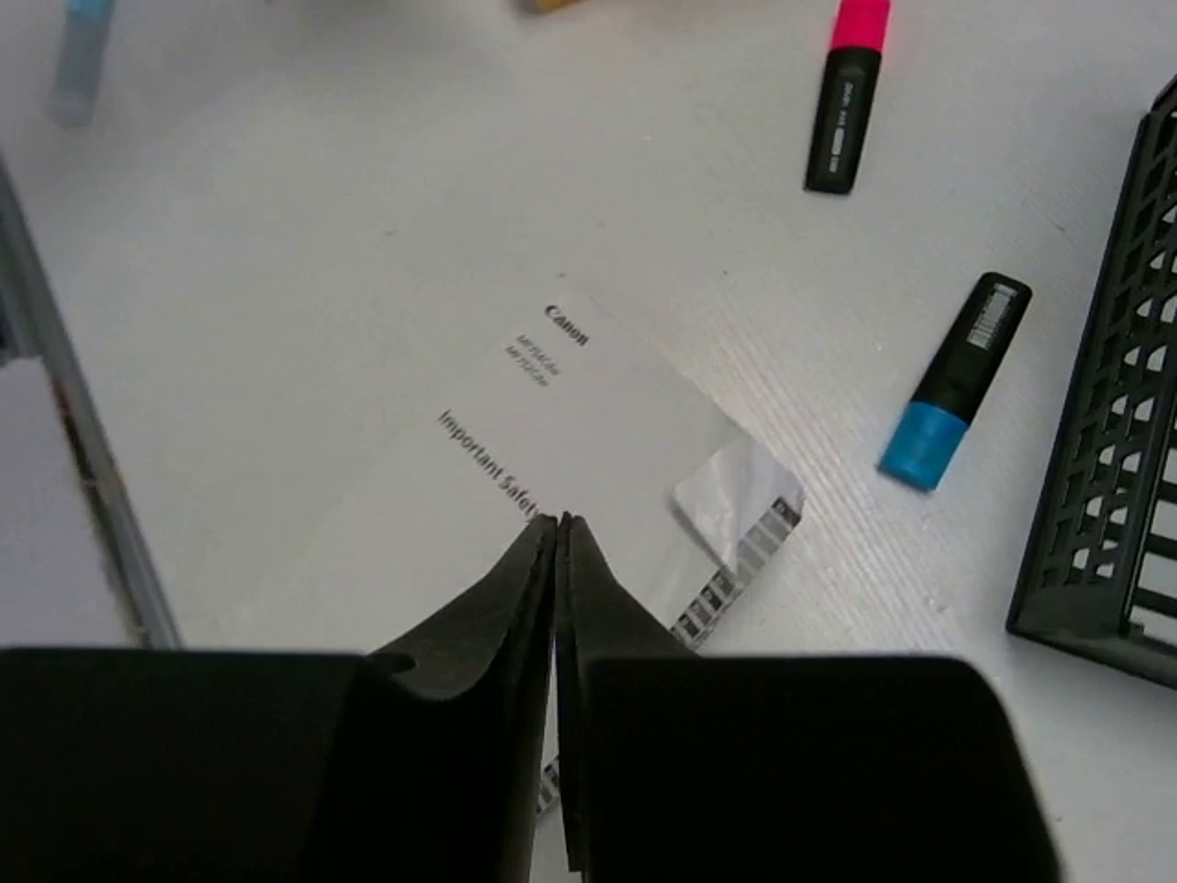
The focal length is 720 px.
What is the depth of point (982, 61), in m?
0.363
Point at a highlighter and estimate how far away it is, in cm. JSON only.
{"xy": [859, 28], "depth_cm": 36.1}
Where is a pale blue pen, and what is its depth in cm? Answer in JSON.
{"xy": [70, 114], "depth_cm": 47.0}
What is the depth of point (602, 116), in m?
0.398
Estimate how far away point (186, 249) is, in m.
0.433
